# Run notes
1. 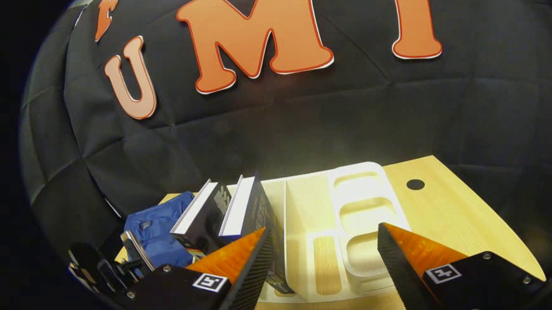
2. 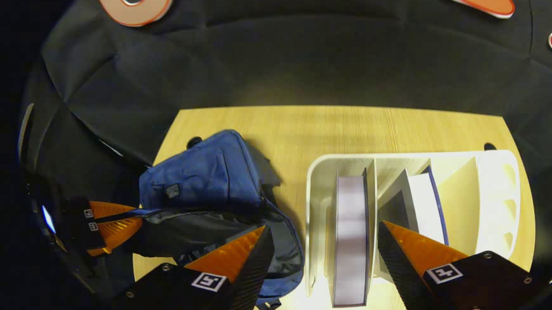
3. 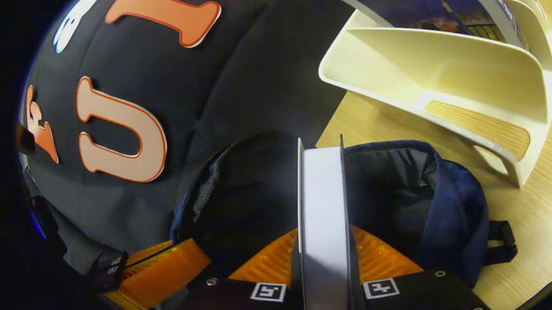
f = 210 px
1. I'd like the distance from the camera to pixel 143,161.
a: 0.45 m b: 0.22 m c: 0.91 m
a: 0.45 m
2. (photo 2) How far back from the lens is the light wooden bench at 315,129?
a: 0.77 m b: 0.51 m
b: 0.51 m
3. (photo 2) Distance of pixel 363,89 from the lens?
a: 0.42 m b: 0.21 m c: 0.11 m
a: 0.42 m
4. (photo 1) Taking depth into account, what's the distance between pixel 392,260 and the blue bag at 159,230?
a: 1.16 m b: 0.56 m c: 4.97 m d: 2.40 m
b: 0.56 m
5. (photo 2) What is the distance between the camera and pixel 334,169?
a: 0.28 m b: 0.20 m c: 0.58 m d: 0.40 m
a: 0.28 m
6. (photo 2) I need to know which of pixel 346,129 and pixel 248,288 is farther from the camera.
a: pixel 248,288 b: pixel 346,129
b: pixel 346,129
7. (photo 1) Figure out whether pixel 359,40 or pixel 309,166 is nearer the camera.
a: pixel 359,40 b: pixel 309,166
a: pixel 359,40
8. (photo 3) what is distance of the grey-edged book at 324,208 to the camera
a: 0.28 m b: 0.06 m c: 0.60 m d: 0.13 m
d: 0.13 m
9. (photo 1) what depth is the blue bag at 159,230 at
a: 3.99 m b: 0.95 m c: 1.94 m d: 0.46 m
d: 0.46 m
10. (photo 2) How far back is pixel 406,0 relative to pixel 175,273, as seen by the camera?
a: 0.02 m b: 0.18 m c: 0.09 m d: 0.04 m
c: 0.09 m
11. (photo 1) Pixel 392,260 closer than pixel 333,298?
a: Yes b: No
a: Yes
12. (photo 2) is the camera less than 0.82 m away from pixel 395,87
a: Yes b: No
a: Yes
